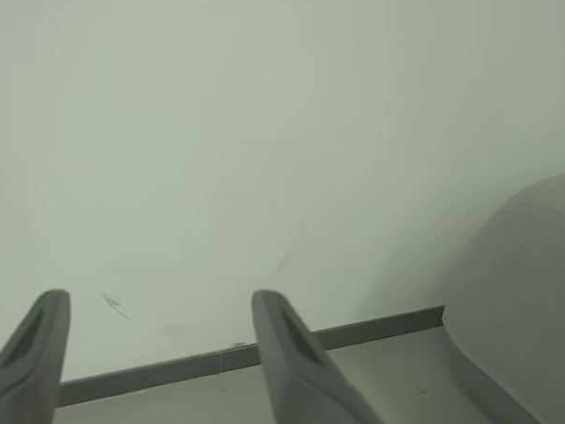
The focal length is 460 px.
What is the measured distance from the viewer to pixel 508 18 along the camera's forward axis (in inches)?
25.64

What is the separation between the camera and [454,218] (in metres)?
0.775

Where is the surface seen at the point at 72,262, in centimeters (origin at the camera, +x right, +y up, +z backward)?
(-26.5, -6.4, -54.2)

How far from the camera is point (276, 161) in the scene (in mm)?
606

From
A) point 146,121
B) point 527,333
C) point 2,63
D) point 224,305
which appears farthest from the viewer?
point 224,305

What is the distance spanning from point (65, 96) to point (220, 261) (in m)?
0.298

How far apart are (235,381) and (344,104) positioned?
1.426 ft

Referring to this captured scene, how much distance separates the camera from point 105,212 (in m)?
0.535

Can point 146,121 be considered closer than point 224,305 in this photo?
Yes

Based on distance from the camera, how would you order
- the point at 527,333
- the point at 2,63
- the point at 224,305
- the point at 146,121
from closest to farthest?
the point at 2,63, the point at 146,121, the point at 527,333, the point at 224,305

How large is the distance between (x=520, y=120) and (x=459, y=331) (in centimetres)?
30.9

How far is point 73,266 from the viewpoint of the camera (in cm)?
54.5

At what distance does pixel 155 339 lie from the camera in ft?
2.125

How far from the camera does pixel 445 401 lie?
0.718m

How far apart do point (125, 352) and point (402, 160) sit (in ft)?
1.561

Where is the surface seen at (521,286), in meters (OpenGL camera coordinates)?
(0.263, -0.086, -0.583)

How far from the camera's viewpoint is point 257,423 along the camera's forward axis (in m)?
0.641

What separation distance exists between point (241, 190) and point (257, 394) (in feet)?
1.031

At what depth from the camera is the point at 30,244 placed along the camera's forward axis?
1.672 feet

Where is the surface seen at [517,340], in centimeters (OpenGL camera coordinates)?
(26.5, -14.9, -58.9)

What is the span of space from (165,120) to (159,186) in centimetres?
8.2

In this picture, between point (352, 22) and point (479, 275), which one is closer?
point (352, 22)

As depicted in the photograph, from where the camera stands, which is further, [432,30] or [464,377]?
[464,377]
